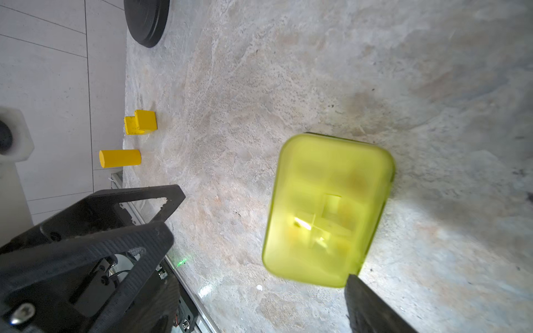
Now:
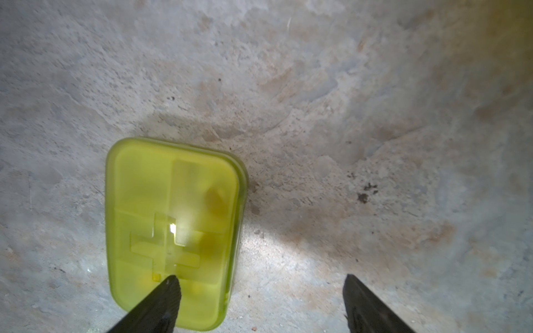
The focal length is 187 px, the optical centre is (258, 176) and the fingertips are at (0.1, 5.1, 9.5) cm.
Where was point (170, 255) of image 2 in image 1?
[317, 219]
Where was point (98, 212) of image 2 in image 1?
[267, 181]
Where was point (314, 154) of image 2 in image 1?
[467, 148]
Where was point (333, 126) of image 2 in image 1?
[497, 121]
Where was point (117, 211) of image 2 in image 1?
[287, 182]
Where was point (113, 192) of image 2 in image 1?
[286, 169]
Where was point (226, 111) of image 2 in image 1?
[375, 113]
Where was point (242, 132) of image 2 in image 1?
[387, 128]
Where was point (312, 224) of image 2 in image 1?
[455, 216]
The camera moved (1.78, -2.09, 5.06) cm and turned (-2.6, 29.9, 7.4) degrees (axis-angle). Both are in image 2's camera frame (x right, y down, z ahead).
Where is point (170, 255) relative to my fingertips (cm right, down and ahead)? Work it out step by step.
Same point in image 1: (317, 219)
Lens distortion: small
With the camera's turn undone = (317, 219) rotated by (2.6, -29.9, -7.4) degrees = (221, 207)
Shift in x = 221 − 170 = 51 px
Pixels from centre = 221 − 258 = -37 px
Depth = (focal length × move right − pixels from centre × move ahead) / shift = (187 × 1.78 − (-37) × 5.06) / 51 = (332.86 − (-187.22)) / 51 = 520.08 / 51 = 10.2 cm
Right of the camera ≈ -4.8 cm
Down from the camera ≈ 4.0 cm
Offset = (right, down, depth) − fingertips = (-4.8, 4.0, 10.2) − (0.1, 5.1, 9.5) = (-4.9, -1.1, 0.7) cm
Would the fingertips close on that exact spot? maybe
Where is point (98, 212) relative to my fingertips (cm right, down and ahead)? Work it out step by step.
Same point in image 1: (267, 181)
Lens distortion: small
With the camera's turn undone = (267, 181) rotated by (2.6, -29.9, -7.4) degrees = (163, 178)
Shift in x = 163 − 98 = 65 px
Pixels from centre = 163 − 258 = -95 px
Depth = (focal length × move right − pixels from centre × move ahead) / shift = (187 × 1.78 − (-95) × 5.06) / 65 = (332.86 − (-480.7)) / 65 = 813.56 / 65 = 12.5 cm
Right of the camera = (x − centre x) × depth / focal length = (98 − 258) × 12.5 / 187 = -10.7 cm
Down from the camera = (y − centre y) × depth / focal length = (212 − 176) × 12.5 / 187 = 2.4 cm
Offset = (right, down, depth) − fingertips = (-10.7, 2.4, 12.5) − (0.1, 5.1, 9.5) = (-10.8, -2.7, 3.0) cm
Would the fingertips close on that exact spot? no
